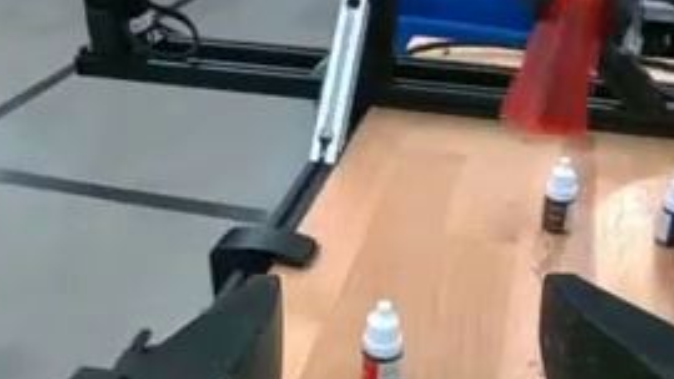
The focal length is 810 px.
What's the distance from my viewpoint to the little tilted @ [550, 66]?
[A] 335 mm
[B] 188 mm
B
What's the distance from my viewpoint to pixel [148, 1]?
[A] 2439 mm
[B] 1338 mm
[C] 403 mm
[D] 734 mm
D
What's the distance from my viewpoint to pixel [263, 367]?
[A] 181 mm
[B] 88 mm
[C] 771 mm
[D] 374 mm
B
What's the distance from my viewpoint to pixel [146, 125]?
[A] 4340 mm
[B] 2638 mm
B
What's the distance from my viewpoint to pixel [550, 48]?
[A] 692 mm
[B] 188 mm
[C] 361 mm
B
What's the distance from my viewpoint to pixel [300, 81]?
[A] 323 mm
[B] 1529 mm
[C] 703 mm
C
